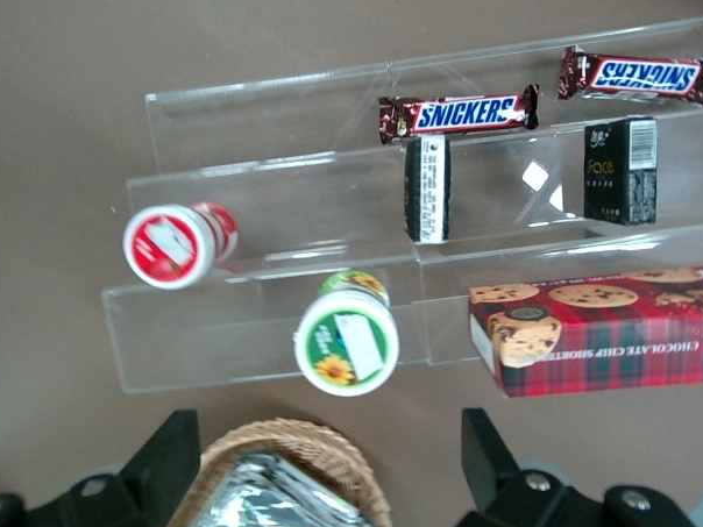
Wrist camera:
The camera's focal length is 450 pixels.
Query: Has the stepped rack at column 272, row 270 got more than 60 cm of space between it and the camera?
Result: nope
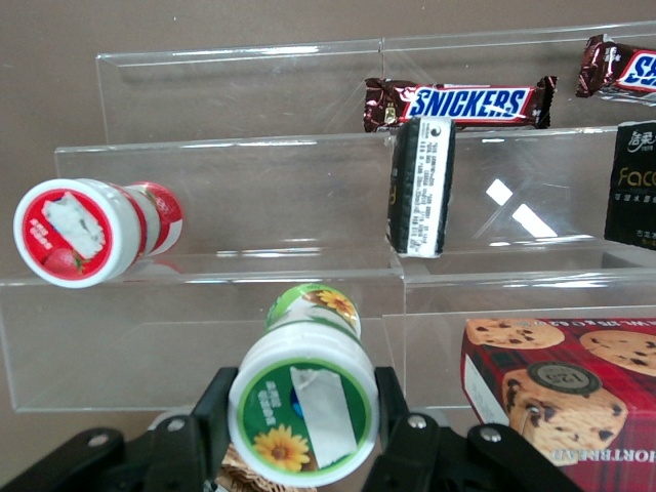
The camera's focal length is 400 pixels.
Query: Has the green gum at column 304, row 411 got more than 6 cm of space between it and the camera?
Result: yep
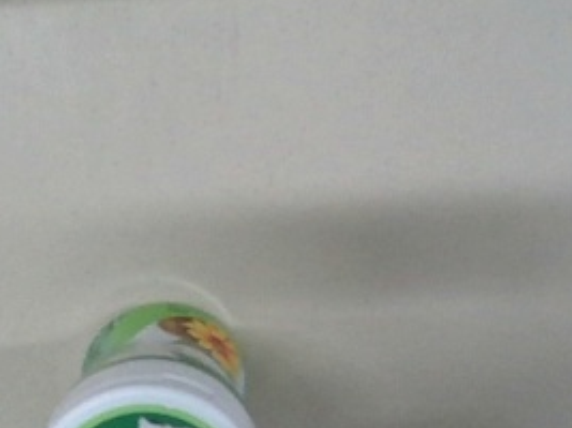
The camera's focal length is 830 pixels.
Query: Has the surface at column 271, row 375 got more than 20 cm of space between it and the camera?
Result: yep
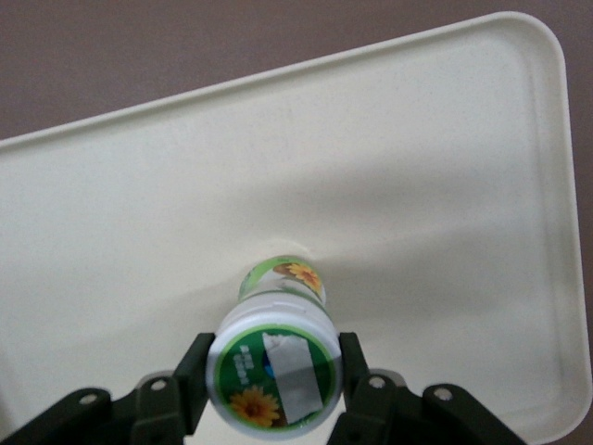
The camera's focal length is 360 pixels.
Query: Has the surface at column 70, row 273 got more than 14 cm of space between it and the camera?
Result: yep
